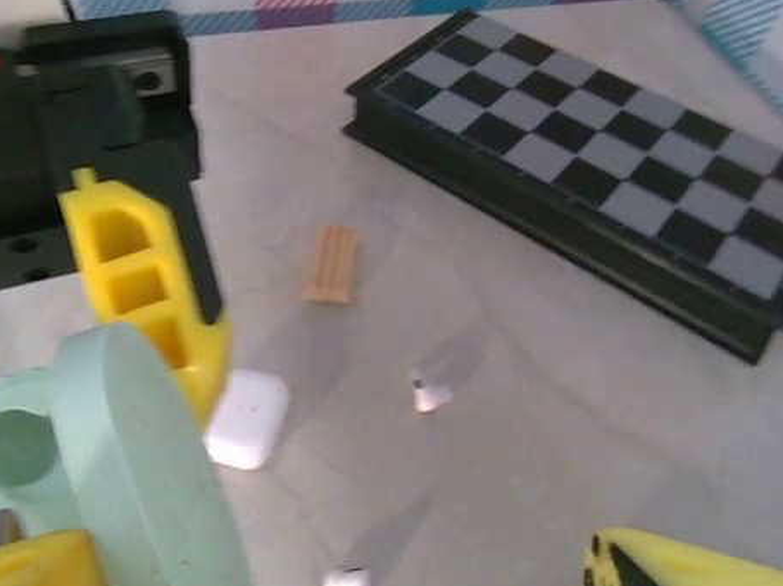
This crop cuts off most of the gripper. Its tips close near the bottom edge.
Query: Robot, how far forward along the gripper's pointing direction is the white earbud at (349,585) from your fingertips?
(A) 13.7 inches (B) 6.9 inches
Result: B
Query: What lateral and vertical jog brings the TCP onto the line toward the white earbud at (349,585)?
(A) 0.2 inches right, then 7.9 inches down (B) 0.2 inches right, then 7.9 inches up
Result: A
